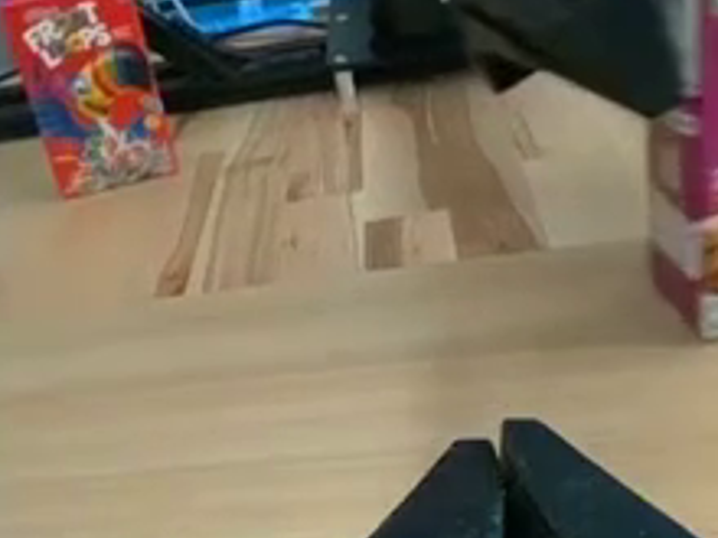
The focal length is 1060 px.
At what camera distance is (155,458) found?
32.5 cm

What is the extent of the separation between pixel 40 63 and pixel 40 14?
0.091 feet

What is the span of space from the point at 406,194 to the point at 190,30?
257 mm

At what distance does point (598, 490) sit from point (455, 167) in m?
0.52

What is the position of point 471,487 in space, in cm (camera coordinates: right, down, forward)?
(0.9, 1.8, 8.7)

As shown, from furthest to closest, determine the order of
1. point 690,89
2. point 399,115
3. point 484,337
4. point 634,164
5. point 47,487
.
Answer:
point 399,115
point 634,164
point 484,337
point 47,487
point 690,89

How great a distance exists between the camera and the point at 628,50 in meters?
0.30

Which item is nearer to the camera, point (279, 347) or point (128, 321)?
point (279, 347)

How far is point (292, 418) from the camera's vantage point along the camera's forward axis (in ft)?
1.08

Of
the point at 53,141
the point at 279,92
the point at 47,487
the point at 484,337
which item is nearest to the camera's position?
the point at 47,487

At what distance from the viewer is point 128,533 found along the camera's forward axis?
0.973 ft

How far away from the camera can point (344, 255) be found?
0.52m

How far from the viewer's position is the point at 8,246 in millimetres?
602

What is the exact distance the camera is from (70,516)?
0.31 metres

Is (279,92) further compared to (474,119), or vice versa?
(279,92)

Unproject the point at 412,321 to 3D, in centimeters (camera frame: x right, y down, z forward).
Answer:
(1.9, 1.8, 37.0)

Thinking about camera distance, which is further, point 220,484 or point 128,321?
point 128,321

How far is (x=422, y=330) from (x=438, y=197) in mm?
210

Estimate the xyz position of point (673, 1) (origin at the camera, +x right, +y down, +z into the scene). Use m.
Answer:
(0.087, -0.073, 0.289)

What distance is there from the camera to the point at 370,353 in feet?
1.17

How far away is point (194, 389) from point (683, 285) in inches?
6.40

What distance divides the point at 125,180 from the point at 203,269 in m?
0.15

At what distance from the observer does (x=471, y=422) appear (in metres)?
0.31
